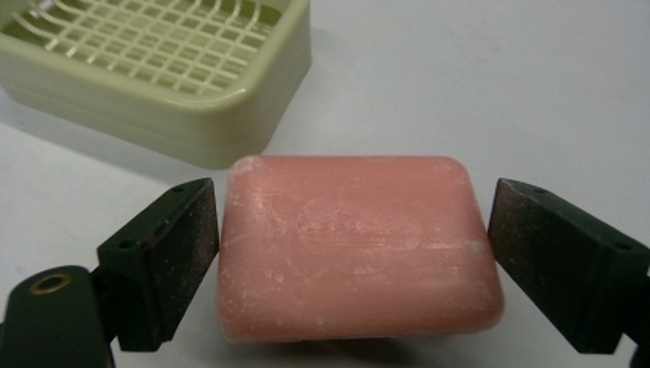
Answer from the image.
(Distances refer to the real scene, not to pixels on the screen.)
Straight-line distance, the point at column 380, row 52 to the point at column 594, row 51: 0.119 meters.
The distance between the lens and the point at column 83, row 146 is 0.133 meters.
Comparing the point at column 594, row 51 and the point at column 181, row 305, the smaller distance from the camera belongs to the point at column 181, row 305.
